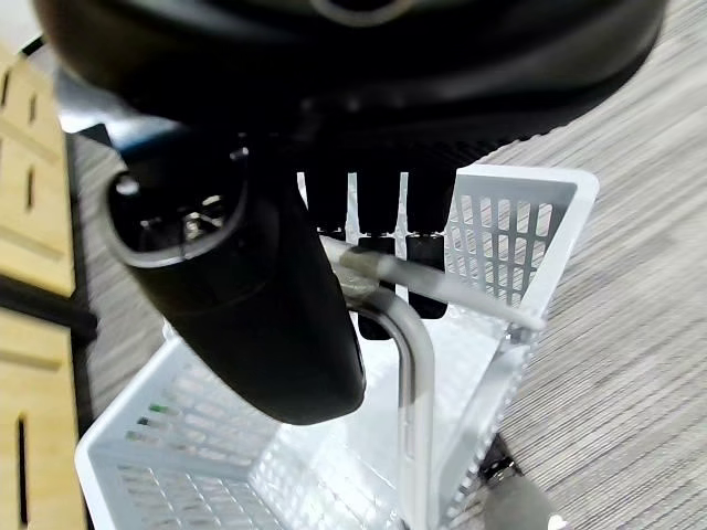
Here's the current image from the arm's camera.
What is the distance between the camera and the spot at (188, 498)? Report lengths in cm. Somewhere near 31.8 cm.
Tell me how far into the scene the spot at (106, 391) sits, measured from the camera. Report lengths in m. Maybe 0.835 m.
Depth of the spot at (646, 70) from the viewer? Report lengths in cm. 76.1 cm, roughly.
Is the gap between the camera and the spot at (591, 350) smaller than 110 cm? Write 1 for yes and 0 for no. 1
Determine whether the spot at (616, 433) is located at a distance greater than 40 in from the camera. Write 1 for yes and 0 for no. 0
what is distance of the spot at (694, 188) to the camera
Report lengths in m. 0.622 m.
